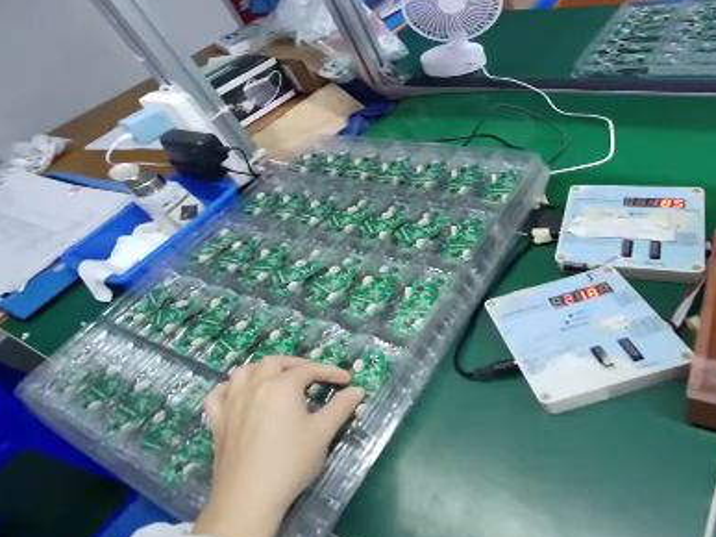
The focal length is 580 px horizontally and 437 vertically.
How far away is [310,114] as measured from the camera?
0.951 m

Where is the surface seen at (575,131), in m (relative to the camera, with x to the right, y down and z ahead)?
(0.277, -0.230, 0.691)

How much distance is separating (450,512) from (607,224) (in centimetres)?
32.3

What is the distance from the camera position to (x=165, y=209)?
0.696 meters

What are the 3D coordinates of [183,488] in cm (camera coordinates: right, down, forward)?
(-12.1, 19.6, 47.7)

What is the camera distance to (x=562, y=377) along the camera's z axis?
45.3 centimetres

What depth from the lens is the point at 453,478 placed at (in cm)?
46.1

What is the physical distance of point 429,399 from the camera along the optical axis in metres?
0.507

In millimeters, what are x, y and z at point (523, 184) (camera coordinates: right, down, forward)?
(174, -119, 589)

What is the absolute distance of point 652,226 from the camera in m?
0.514

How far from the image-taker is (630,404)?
1.491ft

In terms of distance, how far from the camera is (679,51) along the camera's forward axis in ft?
2.450

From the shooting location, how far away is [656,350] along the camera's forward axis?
0.444 meters
